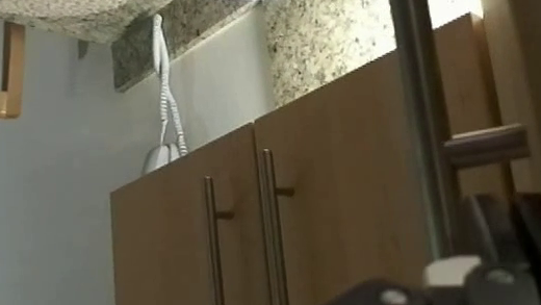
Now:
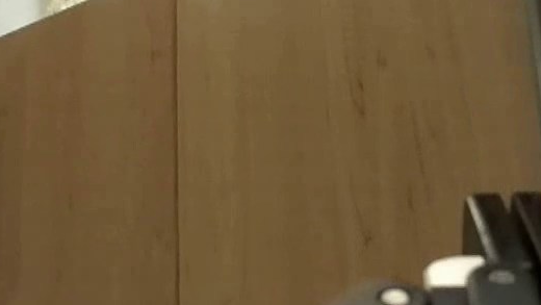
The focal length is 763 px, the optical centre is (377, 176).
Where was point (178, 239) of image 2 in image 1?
hidden
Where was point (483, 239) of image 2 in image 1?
on the gripper
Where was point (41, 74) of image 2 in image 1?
[344, 127]
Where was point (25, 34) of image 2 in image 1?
[321, 94]
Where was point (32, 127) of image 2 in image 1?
[343, 176]
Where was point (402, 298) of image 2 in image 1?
on the gripper
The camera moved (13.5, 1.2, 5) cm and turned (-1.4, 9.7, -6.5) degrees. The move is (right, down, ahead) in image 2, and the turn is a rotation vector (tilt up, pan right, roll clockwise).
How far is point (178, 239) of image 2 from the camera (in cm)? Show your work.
Same point in image 1: hidden, so can't triangulate
Depth ≈ 51.1 cm
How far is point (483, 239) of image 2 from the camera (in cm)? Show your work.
Same point in image 1: it moves with the camera, so can't triangulate
Depth ≈ 14.8 cm
